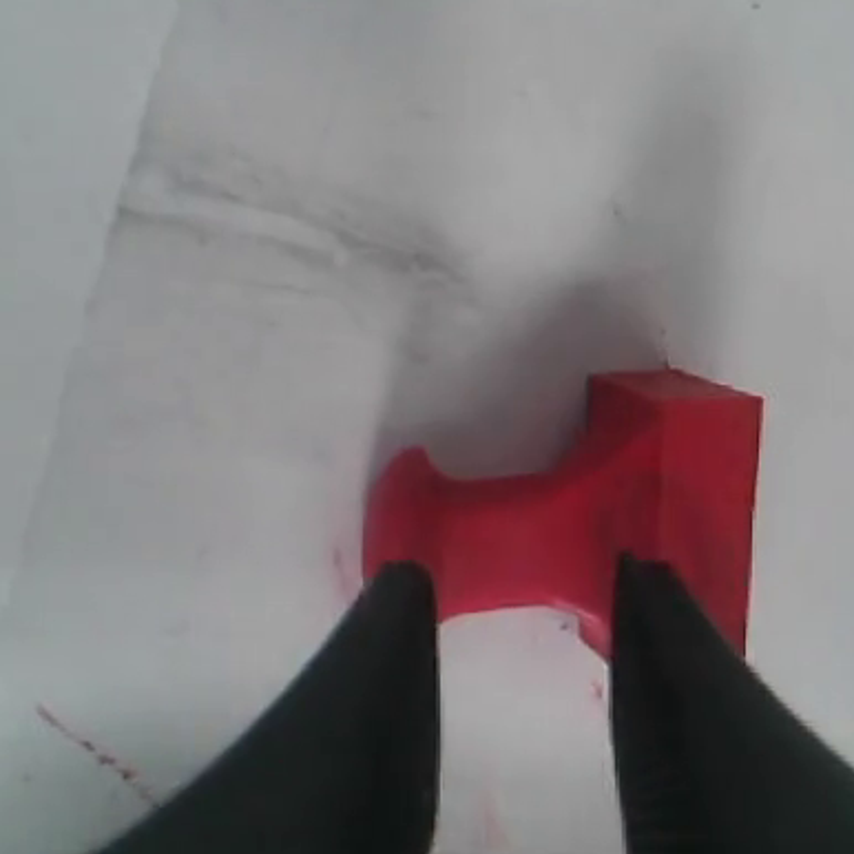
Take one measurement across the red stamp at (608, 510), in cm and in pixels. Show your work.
Physical span ~ 5.1 cm
Edges: (370, 494), (752, 521)
Span in pixels = sqrt((752 - 370)**2 + (521 - 494)**2) = 383 px
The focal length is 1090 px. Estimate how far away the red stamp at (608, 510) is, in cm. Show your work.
Distance from the camera = focal length * physical span / span in pixels = 1090 * 5.1 / 383 = 14.5 cm
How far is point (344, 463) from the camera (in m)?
0.143
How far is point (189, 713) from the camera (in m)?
0.137
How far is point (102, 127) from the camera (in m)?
0.122
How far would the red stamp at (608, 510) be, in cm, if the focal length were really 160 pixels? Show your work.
Distance from the camera = focal length * physical span / span in pixels = 160 * 5.1 / 383 = 2.1 cm
